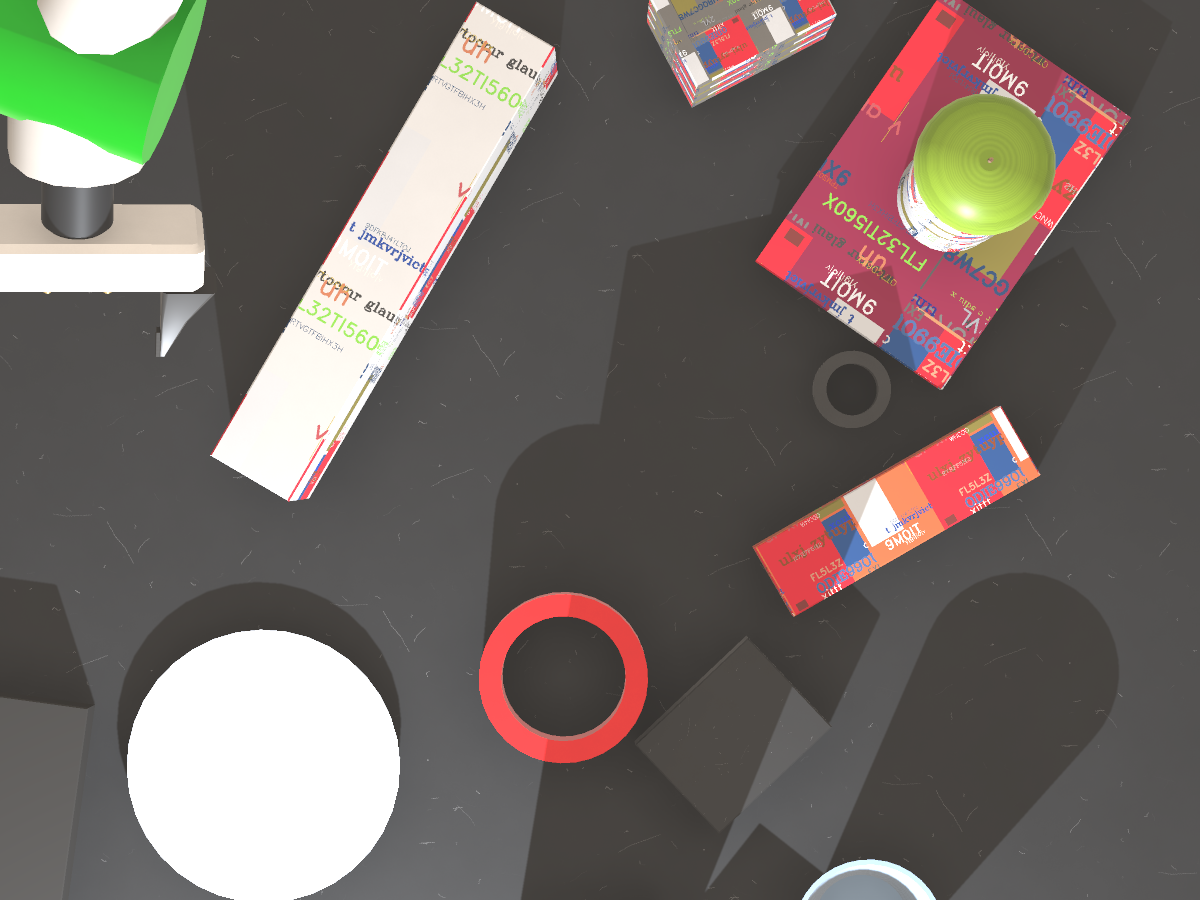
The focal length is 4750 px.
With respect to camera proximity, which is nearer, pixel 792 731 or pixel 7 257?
pixel 7 257

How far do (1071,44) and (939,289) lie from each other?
6.88 inches

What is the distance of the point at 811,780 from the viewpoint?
9.639 feet

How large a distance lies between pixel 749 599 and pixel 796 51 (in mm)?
339

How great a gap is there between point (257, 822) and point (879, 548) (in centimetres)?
42.0

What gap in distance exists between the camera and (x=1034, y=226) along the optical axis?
291.8cm

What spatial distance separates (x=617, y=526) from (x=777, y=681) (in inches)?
5.54

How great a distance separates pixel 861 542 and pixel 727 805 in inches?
7.10

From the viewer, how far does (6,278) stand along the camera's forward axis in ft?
8.821

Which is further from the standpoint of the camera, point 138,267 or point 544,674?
point 544,674

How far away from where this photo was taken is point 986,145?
2.602m

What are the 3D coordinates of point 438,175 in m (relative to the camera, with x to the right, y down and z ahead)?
(-0.093, -0.159, 2.746)

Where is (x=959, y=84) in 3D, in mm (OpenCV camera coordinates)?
(221, -225, 2918)

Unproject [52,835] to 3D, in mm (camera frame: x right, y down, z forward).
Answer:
(-334, 235, 2898)

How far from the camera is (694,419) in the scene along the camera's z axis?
293.8 centimetres

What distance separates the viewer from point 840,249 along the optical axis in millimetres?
2918

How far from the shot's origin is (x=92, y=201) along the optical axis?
267.6cm

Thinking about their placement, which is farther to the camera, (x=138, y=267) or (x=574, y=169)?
(x=574, y=169)

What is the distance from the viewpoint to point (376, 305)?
274.6 cm

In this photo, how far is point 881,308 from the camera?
2.918 metres

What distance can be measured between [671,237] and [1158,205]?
0.991 ft
